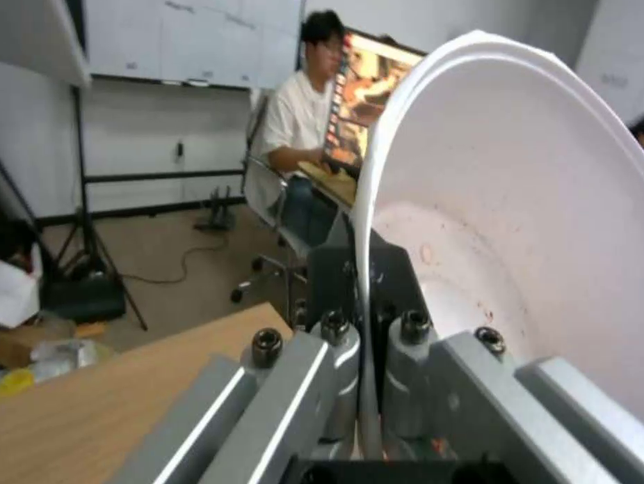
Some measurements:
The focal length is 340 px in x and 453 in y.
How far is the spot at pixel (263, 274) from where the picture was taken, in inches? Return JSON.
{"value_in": 92.3}
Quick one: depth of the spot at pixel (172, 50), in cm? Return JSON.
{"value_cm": 223.1}
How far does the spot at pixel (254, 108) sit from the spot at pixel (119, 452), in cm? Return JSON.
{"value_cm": 164.4}
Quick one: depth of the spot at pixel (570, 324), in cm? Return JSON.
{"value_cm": 21.7}
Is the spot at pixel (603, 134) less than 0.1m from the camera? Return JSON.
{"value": false}
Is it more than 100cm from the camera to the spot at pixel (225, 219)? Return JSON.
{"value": true}
